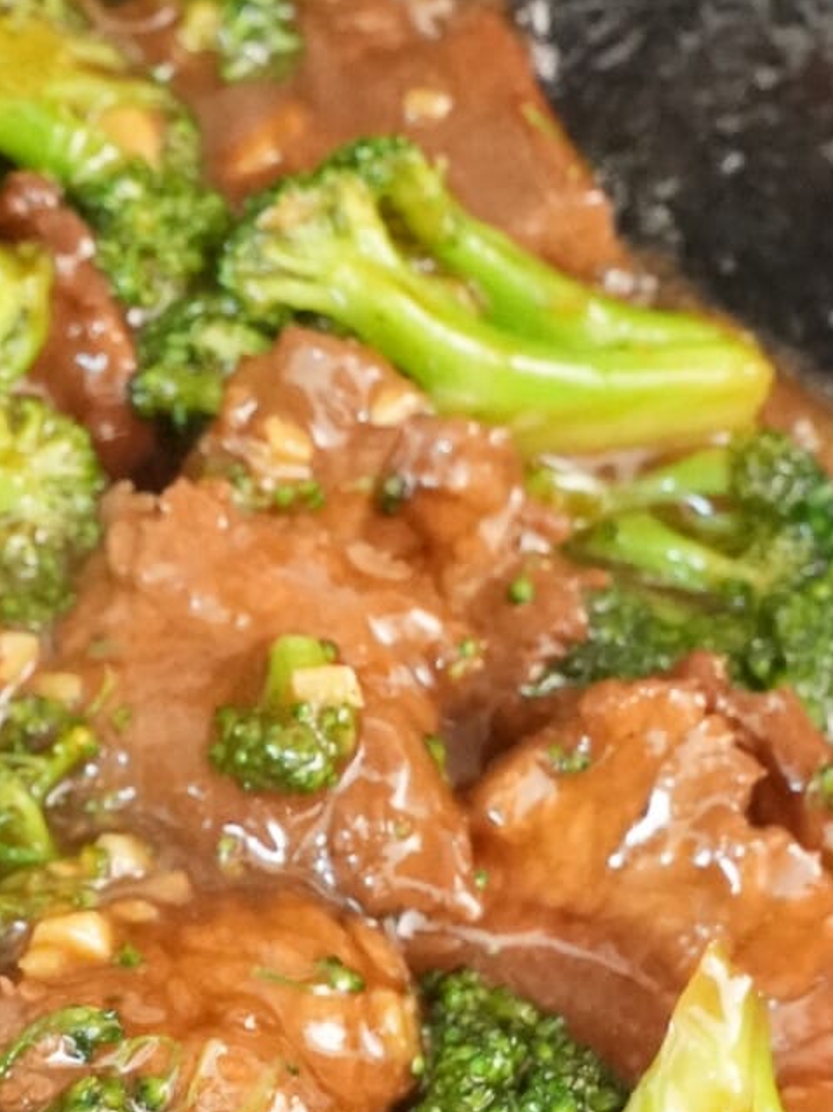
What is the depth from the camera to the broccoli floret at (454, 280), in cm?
55.3
